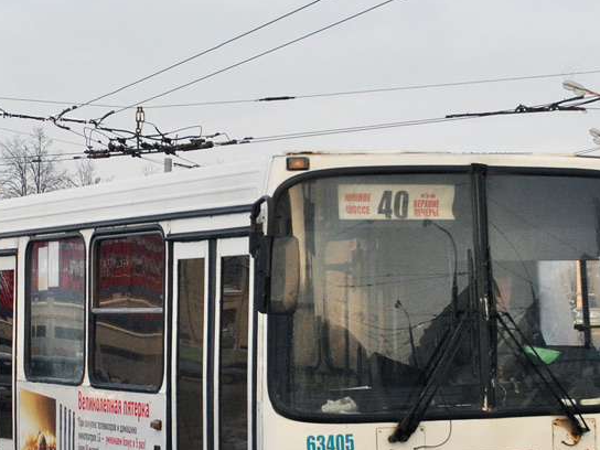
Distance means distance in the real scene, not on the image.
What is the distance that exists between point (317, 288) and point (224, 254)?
83 centimetres

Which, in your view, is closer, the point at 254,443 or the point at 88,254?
the point at 254,443

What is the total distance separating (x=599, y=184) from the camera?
25.5ft

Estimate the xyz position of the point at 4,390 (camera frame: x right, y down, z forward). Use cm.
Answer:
(-218, 123, 1029)

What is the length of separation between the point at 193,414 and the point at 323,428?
1.12 m

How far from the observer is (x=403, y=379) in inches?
278

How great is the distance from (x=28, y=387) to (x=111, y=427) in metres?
1.43

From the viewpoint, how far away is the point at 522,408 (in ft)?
23.7

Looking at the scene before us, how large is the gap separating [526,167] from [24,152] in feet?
163

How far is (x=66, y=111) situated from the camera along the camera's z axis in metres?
22.7

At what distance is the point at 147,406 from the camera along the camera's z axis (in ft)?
27.2

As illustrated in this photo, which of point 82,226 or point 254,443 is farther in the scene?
point 82,226

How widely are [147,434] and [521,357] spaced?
235cm

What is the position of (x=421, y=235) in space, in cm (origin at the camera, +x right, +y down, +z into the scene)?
(63, 5, 726)

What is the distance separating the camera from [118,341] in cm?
873

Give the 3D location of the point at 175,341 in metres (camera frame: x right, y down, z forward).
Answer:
(-0.71, 0.67, 8.05)

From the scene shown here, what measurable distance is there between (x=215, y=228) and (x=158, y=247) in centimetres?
75

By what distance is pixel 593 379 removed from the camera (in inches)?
295

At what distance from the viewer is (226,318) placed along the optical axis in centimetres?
754

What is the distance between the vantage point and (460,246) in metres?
7.31

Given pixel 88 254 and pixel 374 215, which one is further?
pixel 88 254
